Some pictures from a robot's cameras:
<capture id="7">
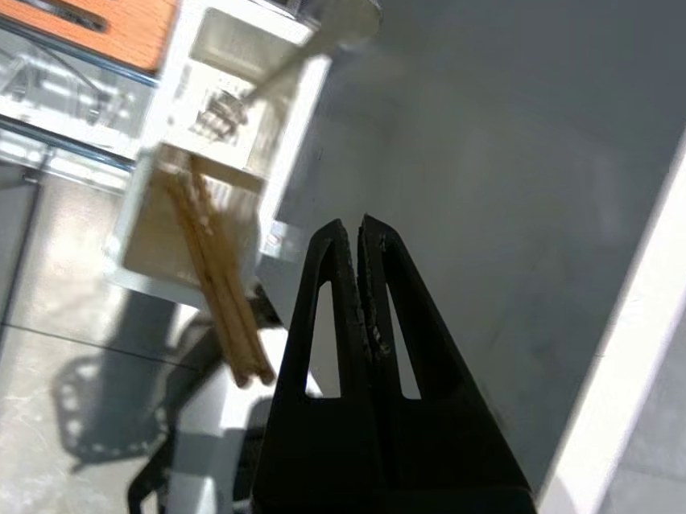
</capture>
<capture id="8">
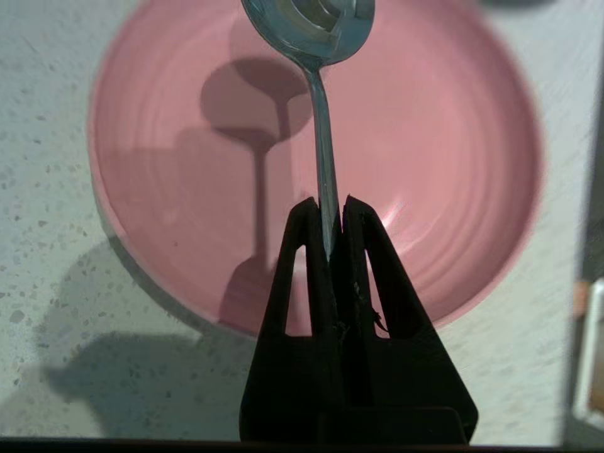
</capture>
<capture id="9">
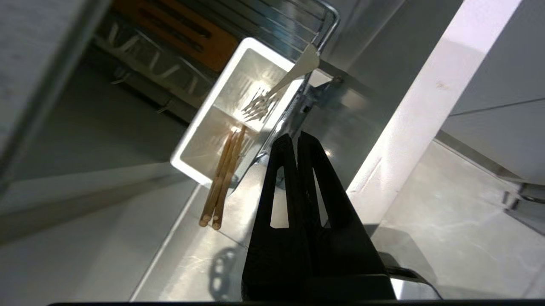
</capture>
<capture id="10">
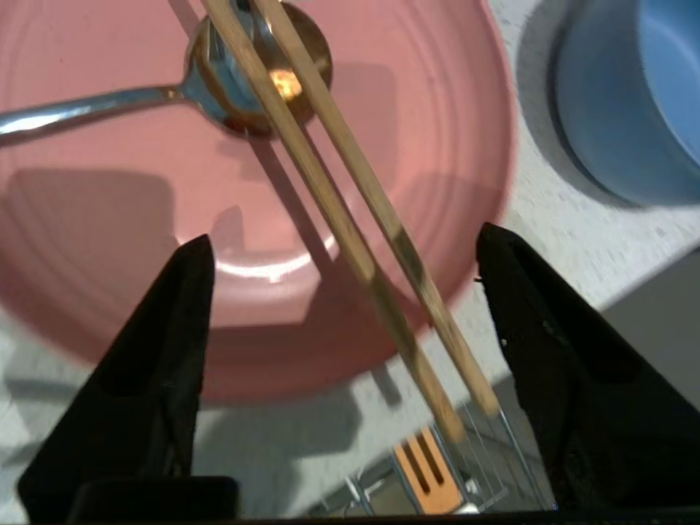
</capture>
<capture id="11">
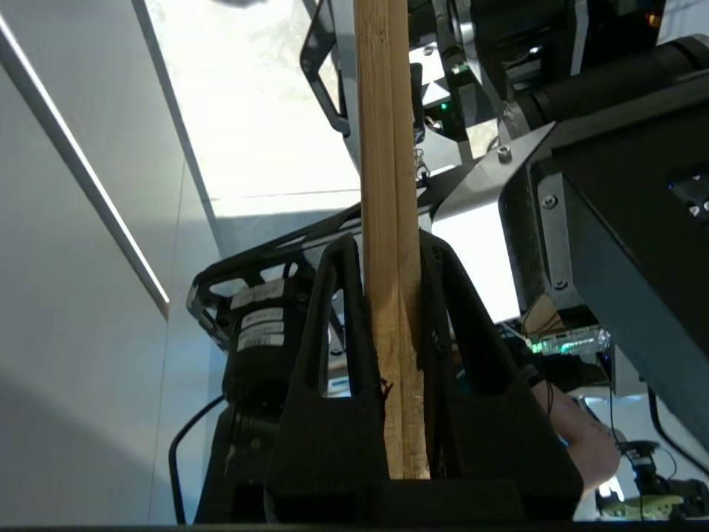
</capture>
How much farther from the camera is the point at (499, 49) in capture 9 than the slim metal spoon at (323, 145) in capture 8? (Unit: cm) 21.9
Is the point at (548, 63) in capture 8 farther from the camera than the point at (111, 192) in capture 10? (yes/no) yes
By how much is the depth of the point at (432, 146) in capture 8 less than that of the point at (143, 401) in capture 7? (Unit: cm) 78.9
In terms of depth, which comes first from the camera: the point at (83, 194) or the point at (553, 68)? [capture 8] point at (83, 194)
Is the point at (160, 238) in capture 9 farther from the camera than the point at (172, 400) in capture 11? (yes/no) no
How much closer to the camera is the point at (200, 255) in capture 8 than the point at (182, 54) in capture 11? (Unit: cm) 77.5
